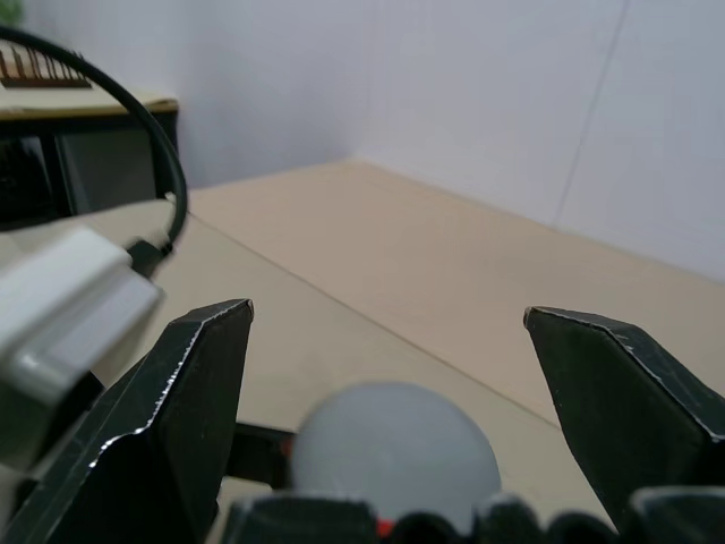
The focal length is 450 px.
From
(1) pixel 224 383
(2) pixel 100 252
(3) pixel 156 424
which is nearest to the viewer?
(3) pixel 156 424

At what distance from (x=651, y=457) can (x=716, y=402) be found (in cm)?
1.2

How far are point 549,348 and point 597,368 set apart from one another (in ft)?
0.055

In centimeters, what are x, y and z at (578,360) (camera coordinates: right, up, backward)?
(4.1, -1.7, -8.2)

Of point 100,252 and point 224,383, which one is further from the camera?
point 100,252

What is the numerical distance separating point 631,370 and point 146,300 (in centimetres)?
11.1

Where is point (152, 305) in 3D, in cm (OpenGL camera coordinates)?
(-5.6, -0.9, -12.1)

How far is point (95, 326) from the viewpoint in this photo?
10.6 centimetres

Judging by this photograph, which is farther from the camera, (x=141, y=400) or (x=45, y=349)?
(x=45, y=349)

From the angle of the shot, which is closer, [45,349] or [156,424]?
[156,424]

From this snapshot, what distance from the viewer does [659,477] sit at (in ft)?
0.208

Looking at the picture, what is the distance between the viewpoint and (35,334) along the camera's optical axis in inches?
3.76

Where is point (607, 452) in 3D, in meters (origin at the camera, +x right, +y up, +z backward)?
(0.042, -0.030, -0.074)

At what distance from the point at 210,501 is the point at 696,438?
7.1 centimetres

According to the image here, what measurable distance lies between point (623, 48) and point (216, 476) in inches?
27.77

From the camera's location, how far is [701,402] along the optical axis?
6.1 centimetres

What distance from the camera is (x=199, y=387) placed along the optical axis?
0.227 feet

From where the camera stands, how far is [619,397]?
71 millimetres

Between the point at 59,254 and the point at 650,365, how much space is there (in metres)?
0.125

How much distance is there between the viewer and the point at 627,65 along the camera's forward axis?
57.9 centimetres

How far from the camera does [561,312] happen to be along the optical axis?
0.093 m

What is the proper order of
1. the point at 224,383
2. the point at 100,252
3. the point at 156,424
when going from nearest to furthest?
the point at 156,424
the point at 224,383
the point at 100,252

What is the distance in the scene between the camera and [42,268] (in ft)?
0.340
